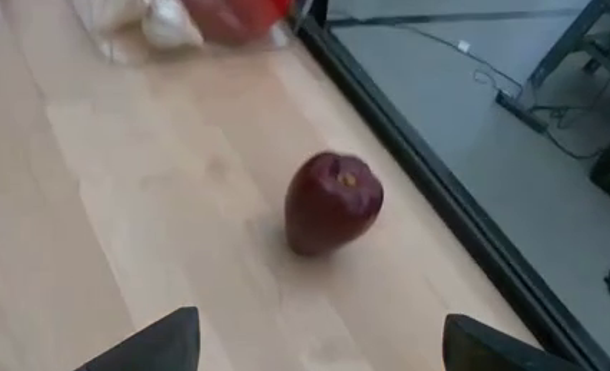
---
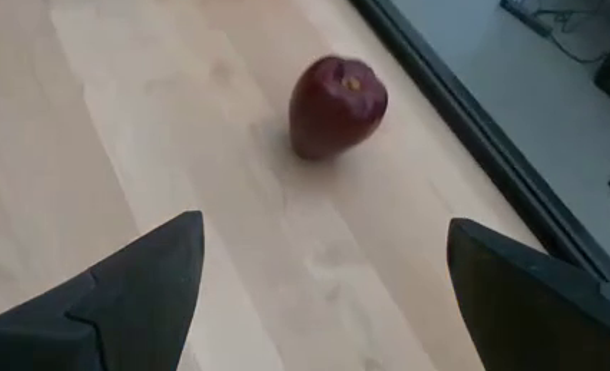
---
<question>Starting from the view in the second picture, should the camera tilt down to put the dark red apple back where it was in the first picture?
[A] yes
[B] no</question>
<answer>[B]</answer>
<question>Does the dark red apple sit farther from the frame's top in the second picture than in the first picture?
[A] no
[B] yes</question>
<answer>[A]</answer>
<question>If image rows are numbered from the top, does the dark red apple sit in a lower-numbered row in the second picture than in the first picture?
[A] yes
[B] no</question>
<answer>[A]</answer>
